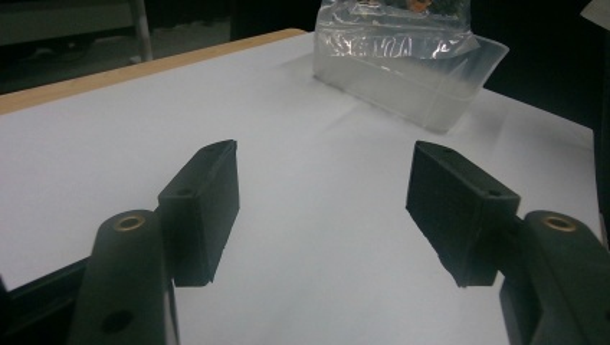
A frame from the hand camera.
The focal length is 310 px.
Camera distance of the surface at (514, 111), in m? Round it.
0.50 metres.
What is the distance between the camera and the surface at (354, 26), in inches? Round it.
18 inches.
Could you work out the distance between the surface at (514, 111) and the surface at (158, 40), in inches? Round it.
86 inches.
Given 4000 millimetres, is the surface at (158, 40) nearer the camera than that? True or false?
True.
